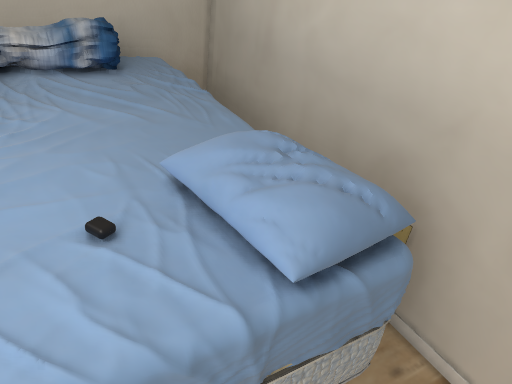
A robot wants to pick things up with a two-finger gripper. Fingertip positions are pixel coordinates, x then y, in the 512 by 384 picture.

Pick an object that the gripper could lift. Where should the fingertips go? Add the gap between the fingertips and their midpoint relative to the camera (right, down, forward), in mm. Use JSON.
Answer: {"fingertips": [[86, 238], [117, 228]], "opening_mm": 67, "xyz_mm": [-336, 90, 829]}

